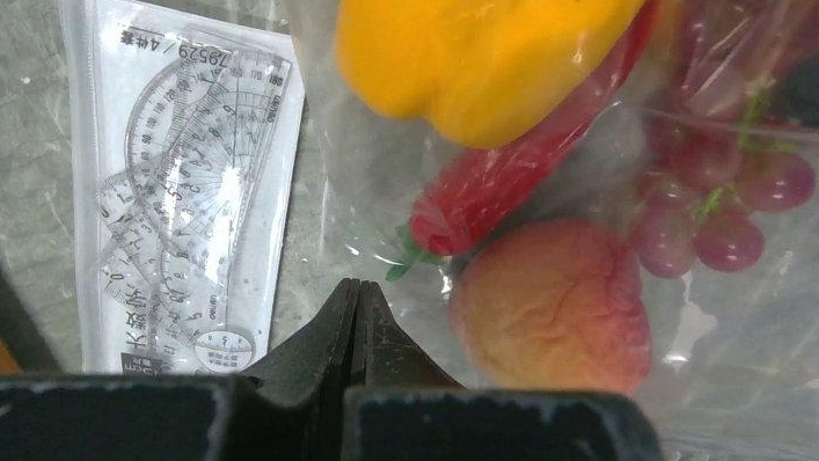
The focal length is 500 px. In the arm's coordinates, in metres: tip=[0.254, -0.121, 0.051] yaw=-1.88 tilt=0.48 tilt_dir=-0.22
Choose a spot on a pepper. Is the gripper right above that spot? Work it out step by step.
Pepper: pixel (476, 29)
Spot straight below the gripper: (373, 225)
Gap right in the picture ≈ 0.028 m
Gap up in the picture ≈ 0.072 m
Picture right, in the arm's axes = (cos(yaw), sin(yaw)) = (cos(-1.88), sin(-1.88)) = (-0.304, -0.953)
Picture up, in the arm's axes = (-sin(yaw), cos(yaw)) = (0.953, -0.304)
Move = gap right × picture right + gap up × picture up = 0.028 × (-0.304, -0.953) + 0.072 × (0.953, -0.304) = (0.060, -0.049) m
Target = tip + move = (0.254, -0.121) + (0.060, -0.049) = (0.314, -0.170) m
Distance to move = √(0.060² + (-0.049)²) = 0.077 m
Lined up (within 0.02 m)? 0.077 ≥ 0.02, so no
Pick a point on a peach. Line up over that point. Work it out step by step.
Peach: pixel (545, 306)
Spot straight below the gripper: (373, 225)
Gap right in the picture ≈ 0.057 m
Gap up in the picture ≈ -0.008 m
Picture right, in the arm's axes = (cos(yaw), sin(yaw)) = (cos(-1.88), sin(-1.88)) = (-0.304, -0.953)
Picture up, in the arm's axes = (-sin(yaw), cos(yaw)) = (0.953, -0.304)
Move = gap right × picture right + gap up × picture up = 0.057 × (-0.304, -0.953) + (-0.008) × (0.953, -0.304) = (-0.025, -0.052) m
Target = tip + move = (0.254, -0.121) + (-0.025, -0.052) = (0.229, -0.173) m
Distance to move = √((-0.025)² + (-0.052)²) = 0.058 m
Lined up already (within 0.02 m)? 0.058 ≥ 0.02, so no
